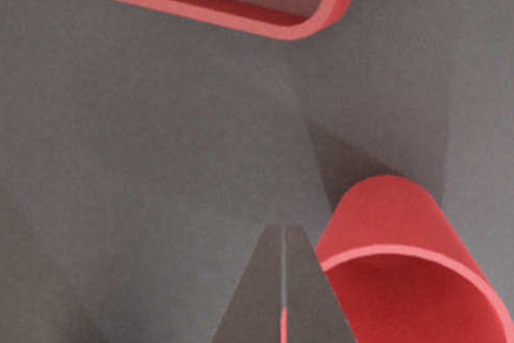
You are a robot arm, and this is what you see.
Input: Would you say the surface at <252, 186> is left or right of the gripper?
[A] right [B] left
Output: [B] left
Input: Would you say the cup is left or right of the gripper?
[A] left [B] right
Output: [B] right
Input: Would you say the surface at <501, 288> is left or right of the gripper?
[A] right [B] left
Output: [A] right
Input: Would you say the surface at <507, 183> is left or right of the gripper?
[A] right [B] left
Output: [A] right
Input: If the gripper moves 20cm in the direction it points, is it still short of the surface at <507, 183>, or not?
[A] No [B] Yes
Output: [A] No
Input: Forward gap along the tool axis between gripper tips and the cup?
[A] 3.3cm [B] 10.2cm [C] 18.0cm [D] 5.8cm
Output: [D] 5.8cm
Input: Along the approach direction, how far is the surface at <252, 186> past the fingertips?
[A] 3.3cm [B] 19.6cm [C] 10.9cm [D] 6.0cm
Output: [C] 10.9cm
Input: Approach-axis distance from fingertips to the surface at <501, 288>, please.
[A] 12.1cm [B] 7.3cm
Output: [B] 7.3cm
